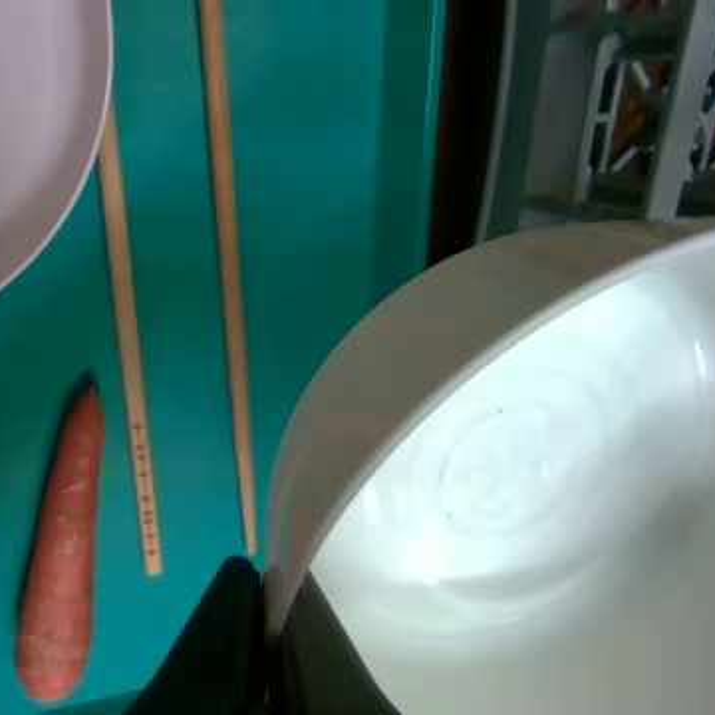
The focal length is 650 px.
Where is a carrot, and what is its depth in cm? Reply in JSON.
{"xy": [54, 622], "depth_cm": 24.6}
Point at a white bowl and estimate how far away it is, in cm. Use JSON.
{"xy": [584, 509], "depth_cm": 13.1}
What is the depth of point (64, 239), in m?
0.22
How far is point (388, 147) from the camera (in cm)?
24.0
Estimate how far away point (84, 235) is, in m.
0.22
